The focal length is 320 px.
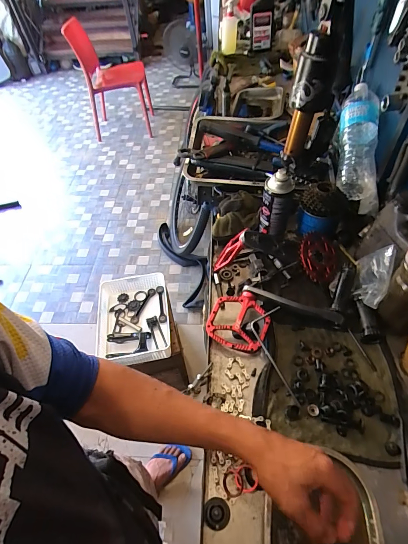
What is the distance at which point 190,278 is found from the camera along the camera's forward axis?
179.8 centimetres

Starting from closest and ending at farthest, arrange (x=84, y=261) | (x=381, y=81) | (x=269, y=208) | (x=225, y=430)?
1. (x=225, y=430)
2. (x=269, y=208)
3. (x=381, y=81)
4. (x=84, y=261)

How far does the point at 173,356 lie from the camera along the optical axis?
1.114 metres

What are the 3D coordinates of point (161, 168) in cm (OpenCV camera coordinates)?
(-33.8, -82.0, 249.5)

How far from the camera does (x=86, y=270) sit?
1.893m

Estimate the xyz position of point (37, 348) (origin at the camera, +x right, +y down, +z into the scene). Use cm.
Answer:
(-16.4, 7.5, 30.9)

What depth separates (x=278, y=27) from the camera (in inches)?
62.20

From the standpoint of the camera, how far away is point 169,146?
8.478 ft

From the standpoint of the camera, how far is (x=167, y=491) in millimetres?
1197

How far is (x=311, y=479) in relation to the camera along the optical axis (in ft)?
1.153

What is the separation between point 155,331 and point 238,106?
3.077ft

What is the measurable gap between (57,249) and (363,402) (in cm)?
193.8

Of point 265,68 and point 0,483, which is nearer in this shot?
point 0,483

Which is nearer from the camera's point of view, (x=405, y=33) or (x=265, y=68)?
(x=405, y=33)

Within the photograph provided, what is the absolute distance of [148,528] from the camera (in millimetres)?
456

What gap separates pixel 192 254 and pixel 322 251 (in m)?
1.197

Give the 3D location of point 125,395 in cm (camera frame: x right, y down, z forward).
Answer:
(-9.7, 15.2, 38.8)

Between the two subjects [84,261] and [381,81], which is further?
[84,261]

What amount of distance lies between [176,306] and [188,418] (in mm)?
1312

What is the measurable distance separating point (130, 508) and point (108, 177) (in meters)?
2.350

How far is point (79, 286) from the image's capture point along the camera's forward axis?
182.2 centimetres

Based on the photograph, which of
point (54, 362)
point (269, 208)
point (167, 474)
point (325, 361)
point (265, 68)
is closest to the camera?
point (54, 362)

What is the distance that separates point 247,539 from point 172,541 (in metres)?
0.892
